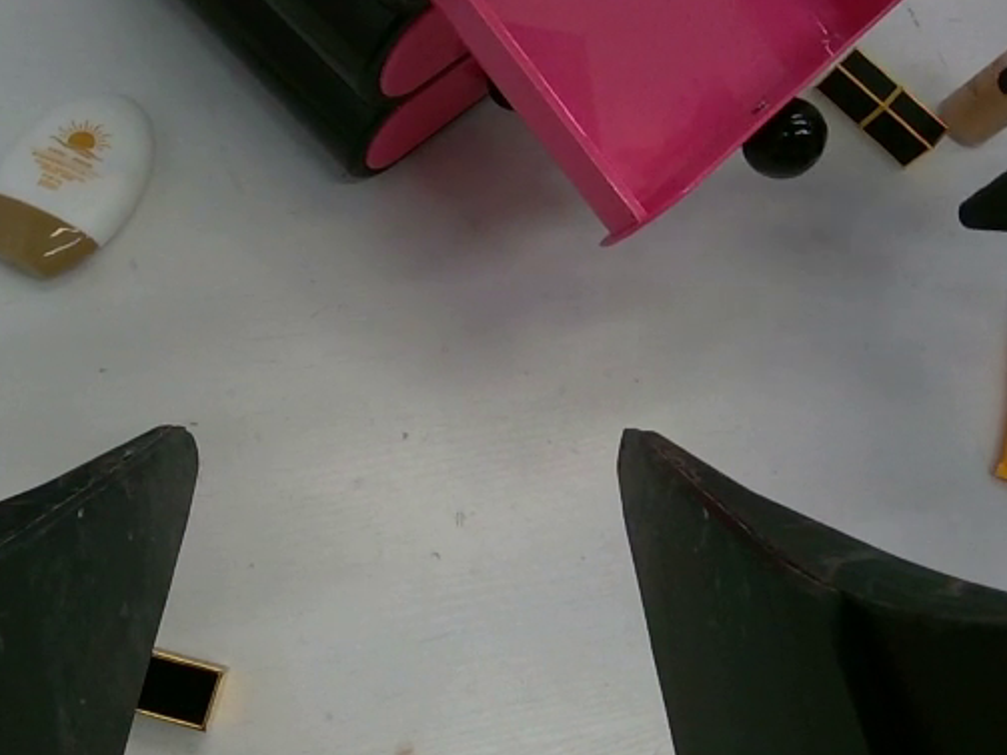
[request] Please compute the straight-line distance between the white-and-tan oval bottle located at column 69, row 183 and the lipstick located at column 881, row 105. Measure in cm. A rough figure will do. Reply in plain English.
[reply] As the crow flies, the white-and-tan oval bottle located at column 69, row 183 to the lipstick located at column 881, row 105 is 44cm.
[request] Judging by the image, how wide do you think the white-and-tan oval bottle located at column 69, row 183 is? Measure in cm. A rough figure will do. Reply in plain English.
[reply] The white-and-tan oval bottle located at column 69, row 183 is roughly 6cm across.
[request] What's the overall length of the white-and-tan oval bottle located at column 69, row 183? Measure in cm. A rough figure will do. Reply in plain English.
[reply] Lengthwise, the white-and-tan oval bottle located at column 69, row 183 comes in at around 10cm.
